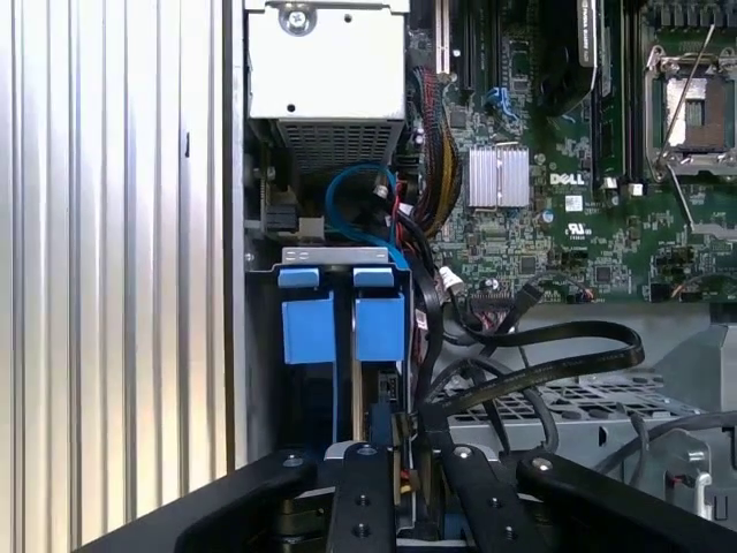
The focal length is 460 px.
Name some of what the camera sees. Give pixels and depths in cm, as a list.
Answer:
- disk (369, 330): 18.9 cm

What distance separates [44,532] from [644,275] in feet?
1.578

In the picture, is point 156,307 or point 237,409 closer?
point 237,409

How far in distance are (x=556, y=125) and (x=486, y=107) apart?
2.12 inches

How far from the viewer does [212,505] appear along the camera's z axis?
0.300ft

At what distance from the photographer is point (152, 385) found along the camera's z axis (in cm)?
33.5

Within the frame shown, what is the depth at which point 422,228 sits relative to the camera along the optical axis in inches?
10.63

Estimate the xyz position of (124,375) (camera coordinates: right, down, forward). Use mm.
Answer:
(-180, 69, 333)

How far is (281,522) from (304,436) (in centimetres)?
20.0

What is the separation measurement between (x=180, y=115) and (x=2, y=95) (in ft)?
0.414

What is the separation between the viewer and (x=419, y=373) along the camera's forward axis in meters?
0.246

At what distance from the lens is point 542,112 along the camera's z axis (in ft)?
1.084

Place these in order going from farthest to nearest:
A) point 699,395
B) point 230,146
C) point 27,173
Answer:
1. point 27,173
2. point 699,395
3. point 230,146

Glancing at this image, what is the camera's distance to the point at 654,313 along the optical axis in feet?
1.146

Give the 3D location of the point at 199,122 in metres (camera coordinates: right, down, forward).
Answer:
(-0.127, -0.119, 0.340)

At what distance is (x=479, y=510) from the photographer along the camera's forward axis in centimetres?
8.9

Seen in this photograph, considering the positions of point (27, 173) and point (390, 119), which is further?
point (27, 173)

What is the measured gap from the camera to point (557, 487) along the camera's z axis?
100 mm
